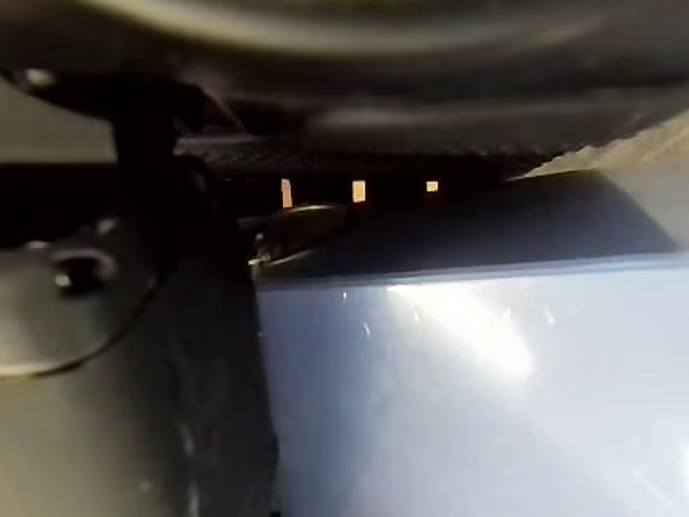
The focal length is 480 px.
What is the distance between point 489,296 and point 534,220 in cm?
1.9

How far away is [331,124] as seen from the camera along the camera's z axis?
62mm

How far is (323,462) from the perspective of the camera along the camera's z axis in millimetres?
91

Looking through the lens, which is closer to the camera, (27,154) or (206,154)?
(27,154)

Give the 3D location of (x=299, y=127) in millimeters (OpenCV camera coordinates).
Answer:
(-6, -16, 62)

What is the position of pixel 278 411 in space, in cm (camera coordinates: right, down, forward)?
(-1.2, 2.9, 8.8)

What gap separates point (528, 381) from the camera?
0.263 feet

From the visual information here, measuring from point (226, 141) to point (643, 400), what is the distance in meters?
0.077

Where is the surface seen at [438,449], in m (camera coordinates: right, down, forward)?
(0.017, 0.036, 0.086)

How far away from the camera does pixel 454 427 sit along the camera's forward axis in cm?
8.5

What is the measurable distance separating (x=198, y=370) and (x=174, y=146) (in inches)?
1.12

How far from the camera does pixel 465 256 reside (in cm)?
8.2

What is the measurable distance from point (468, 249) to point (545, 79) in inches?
1.35

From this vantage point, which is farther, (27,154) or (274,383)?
(274,383)

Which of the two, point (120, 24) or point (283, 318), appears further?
point (283, 318)

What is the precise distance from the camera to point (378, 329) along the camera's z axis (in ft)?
0.270

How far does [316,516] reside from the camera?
0.095 meters

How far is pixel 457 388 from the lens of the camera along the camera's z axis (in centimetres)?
8.3

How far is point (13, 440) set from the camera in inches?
1.84

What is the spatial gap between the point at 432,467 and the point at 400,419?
1.2cm

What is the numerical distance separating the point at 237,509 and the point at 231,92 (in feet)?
0.191
